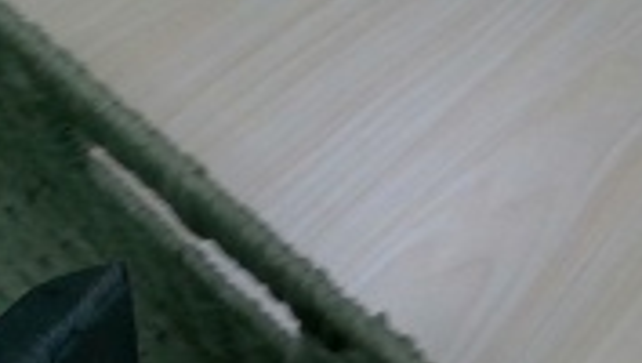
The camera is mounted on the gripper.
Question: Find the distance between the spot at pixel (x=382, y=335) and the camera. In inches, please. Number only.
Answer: 5.5

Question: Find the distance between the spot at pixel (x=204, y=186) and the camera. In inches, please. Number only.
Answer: 6.2

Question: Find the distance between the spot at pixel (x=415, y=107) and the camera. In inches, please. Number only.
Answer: 12.7

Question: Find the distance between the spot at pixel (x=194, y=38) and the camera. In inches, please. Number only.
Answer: 13.7

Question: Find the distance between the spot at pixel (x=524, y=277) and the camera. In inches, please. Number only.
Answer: 10.9

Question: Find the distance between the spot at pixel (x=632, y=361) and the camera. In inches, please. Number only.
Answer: 10.2

